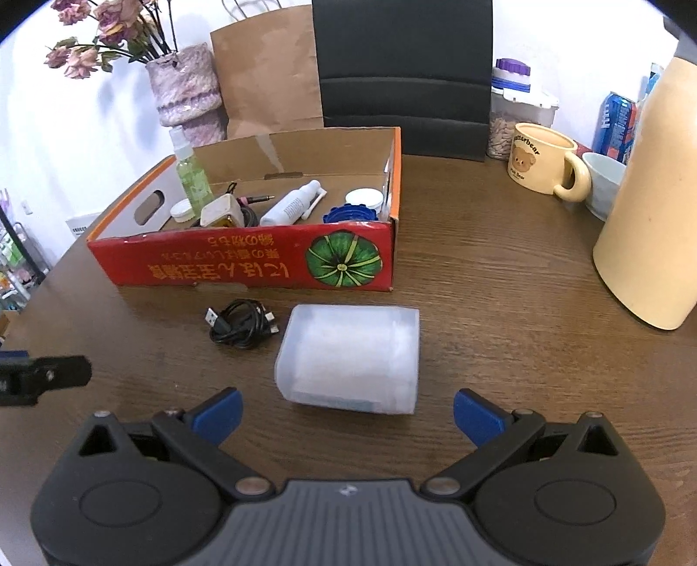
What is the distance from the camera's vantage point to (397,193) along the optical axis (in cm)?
23.8

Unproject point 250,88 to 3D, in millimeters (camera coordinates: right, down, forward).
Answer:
(-179, -406, 457)

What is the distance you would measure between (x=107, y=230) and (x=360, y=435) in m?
0.351

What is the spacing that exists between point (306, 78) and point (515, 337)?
1.630ft

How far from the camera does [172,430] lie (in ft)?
0.236

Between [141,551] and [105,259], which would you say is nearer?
[141,551]

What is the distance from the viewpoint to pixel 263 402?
21.4 centimetres

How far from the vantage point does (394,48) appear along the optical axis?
13.19 inches

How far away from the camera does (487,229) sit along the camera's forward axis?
319 mm

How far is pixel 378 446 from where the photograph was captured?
189mm

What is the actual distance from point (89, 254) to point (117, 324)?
224 millimetres

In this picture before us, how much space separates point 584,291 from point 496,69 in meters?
0.346

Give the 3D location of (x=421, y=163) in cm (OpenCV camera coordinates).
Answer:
(10.5, -22.1, 43.1)

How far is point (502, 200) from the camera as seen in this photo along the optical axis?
0.358 metres

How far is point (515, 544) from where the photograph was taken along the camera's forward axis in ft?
0.121

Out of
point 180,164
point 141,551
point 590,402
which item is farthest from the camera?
point 180,164

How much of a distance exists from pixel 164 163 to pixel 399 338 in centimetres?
41.8

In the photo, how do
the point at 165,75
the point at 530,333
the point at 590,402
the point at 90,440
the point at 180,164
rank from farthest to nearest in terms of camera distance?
the point at 165,75 > the point at 180,164 > the point at 530,333 > the point at 590,402 > the point at 90,440

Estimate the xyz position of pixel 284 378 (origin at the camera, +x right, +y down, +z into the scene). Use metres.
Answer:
(-0.038, 0.037, 0.182)

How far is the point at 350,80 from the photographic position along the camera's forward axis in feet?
1.267

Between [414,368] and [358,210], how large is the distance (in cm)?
20.1

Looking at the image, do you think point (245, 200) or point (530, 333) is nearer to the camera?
point (530, 333)

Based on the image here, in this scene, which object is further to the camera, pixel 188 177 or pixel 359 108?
pixel 359 108
